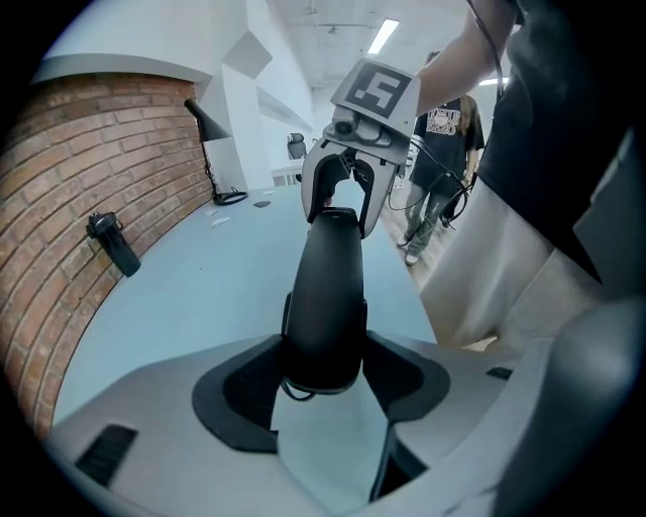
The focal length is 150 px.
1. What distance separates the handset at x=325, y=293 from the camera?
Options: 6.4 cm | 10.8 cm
10.8 cm
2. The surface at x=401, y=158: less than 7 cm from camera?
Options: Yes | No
No
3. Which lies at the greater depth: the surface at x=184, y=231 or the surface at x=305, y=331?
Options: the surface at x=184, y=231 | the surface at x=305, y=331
the surface at x=184, y=231
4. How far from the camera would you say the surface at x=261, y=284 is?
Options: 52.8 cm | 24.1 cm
24.1 cm
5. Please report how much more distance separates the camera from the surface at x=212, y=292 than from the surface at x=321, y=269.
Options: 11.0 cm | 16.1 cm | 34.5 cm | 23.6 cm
11.0 cm
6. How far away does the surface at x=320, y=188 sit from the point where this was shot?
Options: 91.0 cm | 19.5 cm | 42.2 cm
19.5 cm
